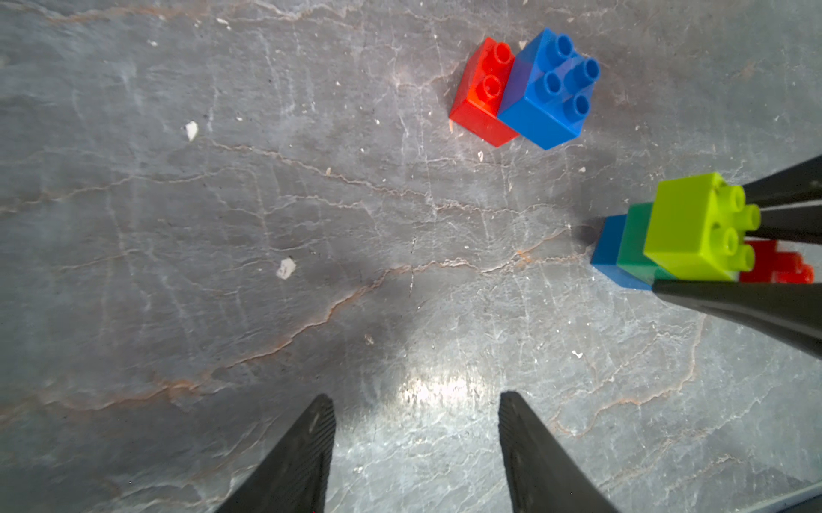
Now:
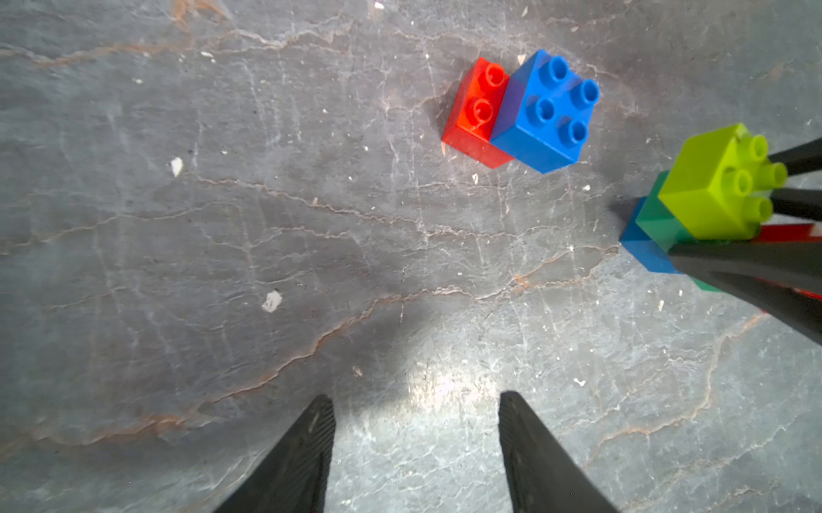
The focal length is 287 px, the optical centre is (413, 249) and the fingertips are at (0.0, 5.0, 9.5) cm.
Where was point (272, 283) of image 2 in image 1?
[286, 250]
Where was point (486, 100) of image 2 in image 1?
[494, 76]
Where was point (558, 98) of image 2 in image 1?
[563, 73]
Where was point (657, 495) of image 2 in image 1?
[648, 463]
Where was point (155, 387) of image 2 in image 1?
[168, 352]
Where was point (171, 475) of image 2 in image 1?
[184, 441]
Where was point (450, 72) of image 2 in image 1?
[457, 53]
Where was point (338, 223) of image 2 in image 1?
[351, 193]
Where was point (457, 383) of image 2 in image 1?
[464, 352]
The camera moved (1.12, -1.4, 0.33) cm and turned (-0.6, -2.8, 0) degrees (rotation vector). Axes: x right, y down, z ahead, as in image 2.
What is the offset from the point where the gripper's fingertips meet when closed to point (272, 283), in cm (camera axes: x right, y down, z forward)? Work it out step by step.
Same point in image 1: (286, 250)
Lens distortion: small
Without the rotation = (286, 250) rotated by (0.6, 2.8, 0) degrees = (302, 247)
Shift in y = 247 - 283 = -36 px
Pixels from centre = 247 - 249 = -2 px
Depth = (focal length * move down - pixels from centre * move ahead) / shift = (287 * (-1.4) - (-2) * 0.33) / (-36) = (-401.8 - (-0.66)) / (-36) = -401.14 / (-36) = 11.1 cm
Right of the camera = (x - centre x) * depth / focal length = (272 - 413) * 11.1 / 287 = -5.5 cm
Down from the camera = (y - centre y) * depth / focal length = (283 - 249) * 11.1 / 287 = 1.3 cm
Offset = (right, down, depth) - fingertips = (-5.5, 1.3, 11.1) - (0.0, 5.0, 9.5) = (-5.5, -3.7, 1.6) cm
Between the fingers? no
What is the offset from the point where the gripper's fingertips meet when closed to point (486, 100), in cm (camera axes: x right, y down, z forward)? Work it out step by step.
Same point in image 1: (494, 76)
Lens distortion: small
Without the rotation = (494, 76) rotated by (0.6, 2.8, 0) degrees = (510, 69)
Shift in y = 69 - 100 = -31 px
Pixels from centre = 69 - 249 = -180 px
Depth = (focal length * move down - pixels from centre * move ahead) / shift = (287 * (-1.4) - (-180) * 0.33) / (-31) = (-401.8 - (-59.4)) / (-31) = -342.4 / (-31) = 11.0 cm
Right of the camera ~ 2.8 cm
Down from the camera ~ -5.4 cm
Offset = (right, down, depth) - fingertips = (2.8, -5.4, 11.0) - (0.0, 5.0, 9.5) = (2.8, -10.4, 1.5) cm
Between the fingers? no
